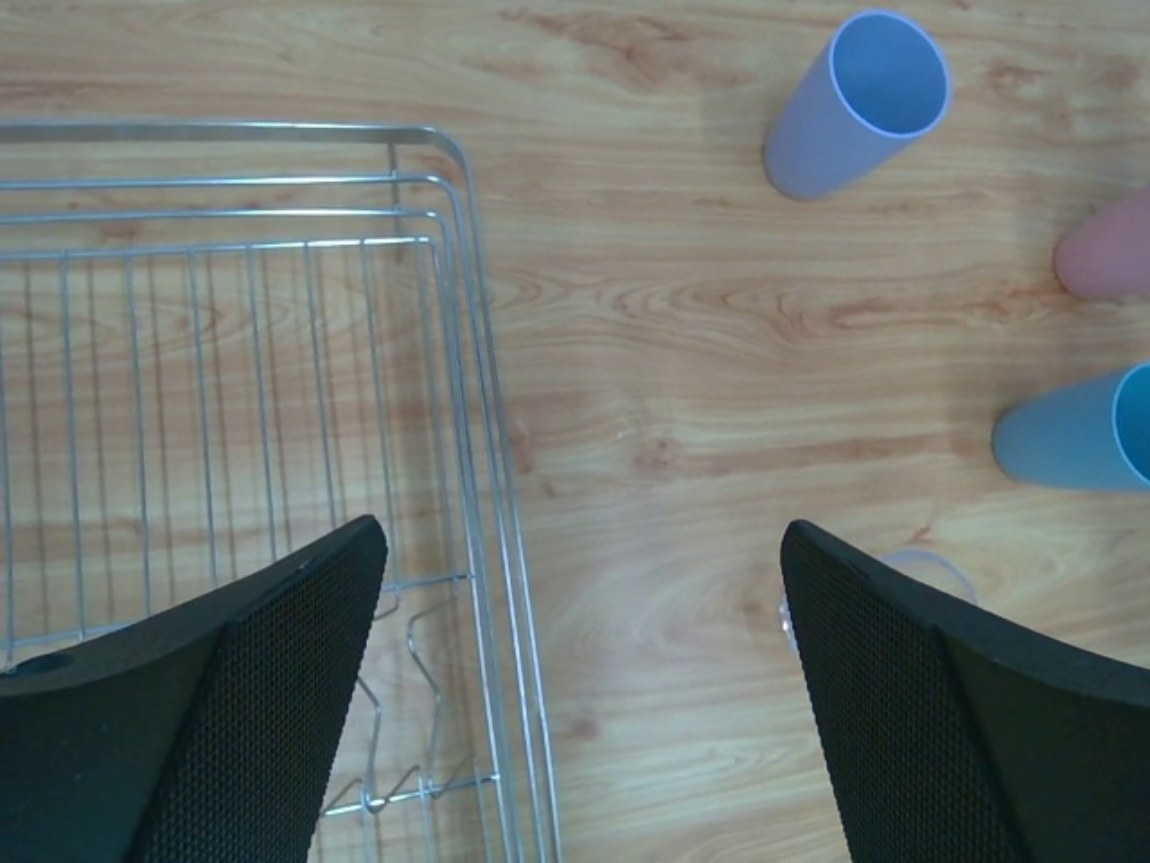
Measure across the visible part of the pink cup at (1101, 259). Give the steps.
True span ≈ 6.5 cm
Endpoints: (1101, 211), (1101, 297)
Apparent span = 297 - 211 = 86 px
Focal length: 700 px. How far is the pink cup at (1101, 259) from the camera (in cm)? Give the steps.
Depth = focal length × true span / apparent span = 700 × 6.5 / 86 = 52.9 cm
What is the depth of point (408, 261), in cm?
42.4
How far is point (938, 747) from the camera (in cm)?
8.4
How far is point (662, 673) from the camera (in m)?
0.427
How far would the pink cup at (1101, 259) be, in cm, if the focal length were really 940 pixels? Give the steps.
Depth = focal length × true span / apparent span = 940 × 6.5 / 86 = 71.0 cm
